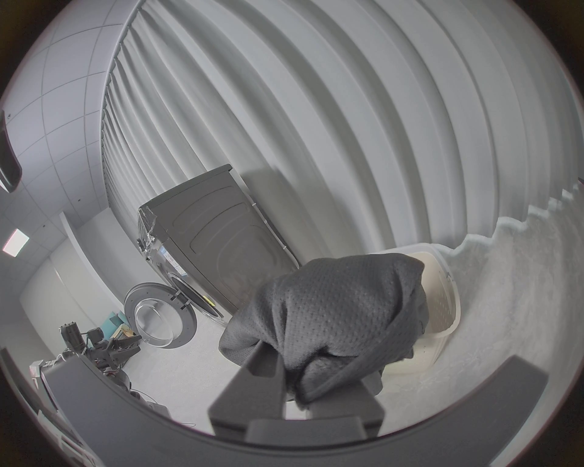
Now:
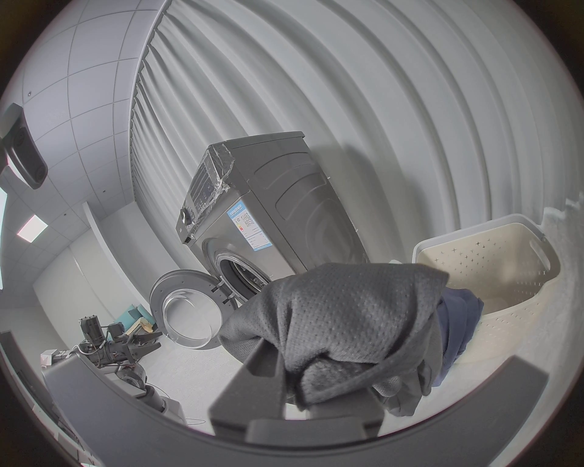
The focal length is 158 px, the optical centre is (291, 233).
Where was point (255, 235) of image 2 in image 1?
[177, 267]
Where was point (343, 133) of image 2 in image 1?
[272, 157]
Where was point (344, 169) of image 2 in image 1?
[276, 190]
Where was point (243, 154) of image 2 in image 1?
[163, 209]
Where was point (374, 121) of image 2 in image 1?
[299, 145]
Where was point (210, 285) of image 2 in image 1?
[169, 294]
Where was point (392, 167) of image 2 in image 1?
[317, 188]
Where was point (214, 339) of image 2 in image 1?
[177, 340]
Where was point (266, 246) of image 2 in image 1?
[185, 274]
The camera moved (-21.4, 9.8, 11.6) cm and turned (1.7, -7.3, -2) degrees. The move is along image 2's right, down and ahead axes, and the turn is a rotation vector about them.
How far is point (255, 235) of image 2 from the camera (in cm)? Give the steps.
Same point in image 1: (177, 267)
Lens distortion: too large to triangulate
Depth ~ 32.5 cm
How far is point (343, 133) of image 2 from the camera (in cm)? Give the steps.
Same point in image 1: (272, 157)
Lens distortion: too large to triangulate
Depth ~ 58.3 cm
